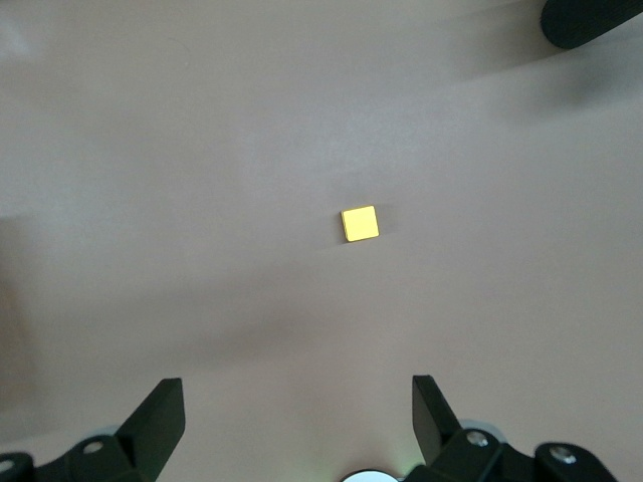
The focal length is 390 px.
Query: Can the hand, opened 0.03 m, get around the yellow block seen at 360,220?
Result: nope
